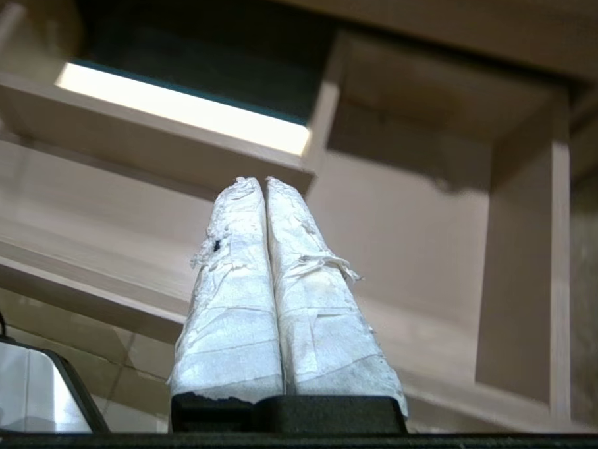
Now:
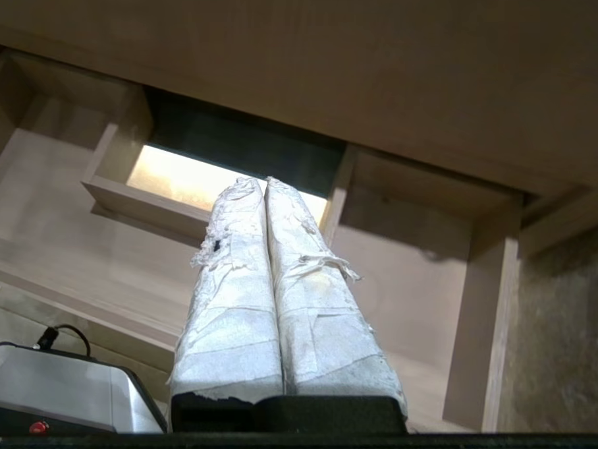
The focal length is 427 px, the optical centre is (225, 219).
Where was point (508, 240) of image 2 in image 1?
[556, 153]
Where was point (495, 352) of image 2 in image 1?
[554, 291]
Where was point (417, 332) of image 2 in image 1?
[433, 281]
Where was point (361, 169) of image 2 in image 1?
[353, 72]
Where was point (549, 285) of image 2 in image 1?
[597, 215]
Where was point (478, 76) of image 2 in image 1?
out of view
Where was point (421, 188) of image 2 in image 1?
[430, 95]
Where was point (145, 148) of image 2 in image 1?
[72, 66]
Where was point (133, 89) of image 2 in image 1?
out of view
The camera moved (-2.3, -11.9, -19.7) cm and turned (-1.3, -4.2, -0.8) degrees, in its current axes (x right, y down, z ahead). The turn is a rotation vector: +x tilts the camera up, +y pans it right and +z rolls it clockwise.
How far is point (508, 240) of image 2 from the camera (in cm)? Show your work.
Same point in image 1: (556, 153)
Lens distortion: small
With the camera's turn undone = (556, 153) rotated by (1.3, 4.2, 0.8) degrees = (612, 144)
Shift in x = 612 - 508 = 104 px
Pixels from centre = 612 - 225 = 387 px
Depth = (focal length * move right - pixels from centre * move ahead) / shift = (427 * (-2.3) - 387 * (-19.7)) / 104 = (-982.1 - (-7623.9)) / 104 = 6641.8 / 104 = 63.9 cm
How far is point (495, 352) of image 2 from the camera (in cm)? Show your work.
Same point in image 1: (554, 291)
Lens distortion: small
With the camera's turn undone = (554, 291) rotated by (1.3, 4.2, 0.8) degrees = (604, 290)
Shift in x = 604 - 495 = 109 px
Pixels from centre = 604 - 225 = 379 px
Depth = (focal length * move right - pixels from centre * move ahead) / shift = (427 * (-2.3) - 379 * (-19.7)) / 109 = (-982.1 - (-7466.3)) / 109 = 6484.2 / 109 = 59.5 cm
